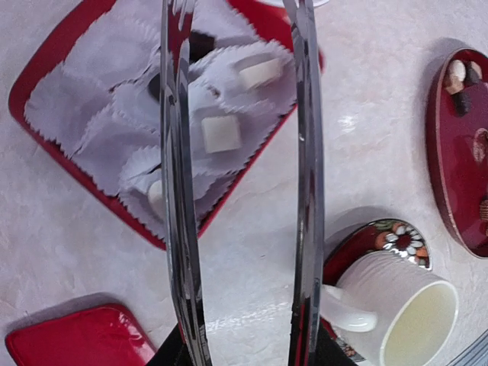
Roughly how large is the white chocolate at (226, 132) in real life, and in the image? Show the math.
True size ≈ 2.8 cm
Edges: (204, 136), (239, 130)
Apparent size = sqrt((239 - 204)^2 + (136 - 130)^2) = 36 px
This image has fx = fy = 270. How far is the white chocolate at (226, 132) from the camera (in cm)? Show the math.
Distance from the camera = focal length * true size / apparent size = 270 * 2.8 / 36 = 21.0 cm
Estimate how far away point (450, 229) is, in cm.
25.6
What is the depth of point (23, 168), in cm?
19.3
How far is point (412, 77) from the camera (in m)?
0.258
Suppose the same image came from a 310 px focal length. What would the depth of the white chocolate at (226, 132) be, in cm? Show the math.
Distance from the camera = focal length * true size / apparent size = 310 * 2.8 / 36 = 24.1 cm
